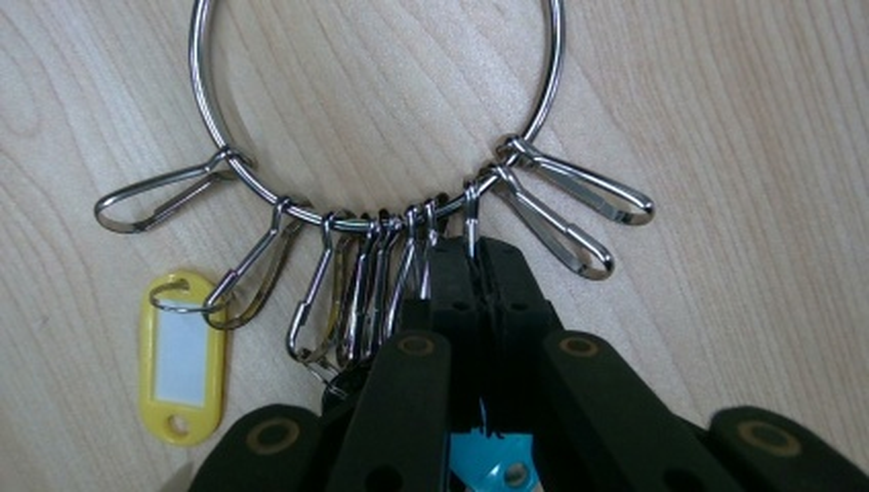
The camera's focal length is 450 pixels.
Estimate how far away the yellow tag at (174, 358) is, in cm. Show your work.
True size: about 2.2 cm
Endpoints: (140, 357), (226, 360)
Size in pixels = sqrt((226 - 140)^2 + (360 - 357)^2) = 86 px
Depth = focal length * true size / size in pixels = 450 * 2.2 / 86 = 11.5 cm
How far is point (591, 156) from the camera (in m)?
0.108
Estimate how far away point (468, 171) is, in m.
0.109
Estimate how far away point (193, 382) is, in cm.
11.4
